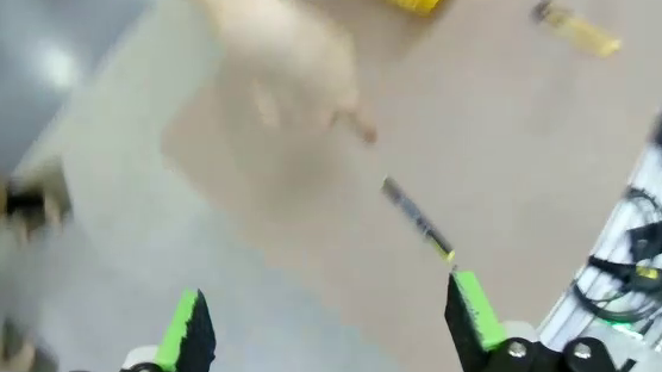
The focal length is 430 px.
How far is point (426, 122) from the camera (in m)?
0.56
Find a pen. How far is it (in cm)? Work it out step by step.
Position in the image: (414, 217)
Edge pixels: (384, 181), (453, 255)
Span in pixels = sqrt((453 - 384)**2 + (255 - 181)**2) = 101 px
True span ~ 13.2 cm
Distance from the camera = focal length * true span / span in pixels = 430 * 13.2 / 101 = 56.2 cm
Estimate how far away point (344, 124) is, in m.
0.58
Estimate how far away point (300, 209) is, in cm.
56.7
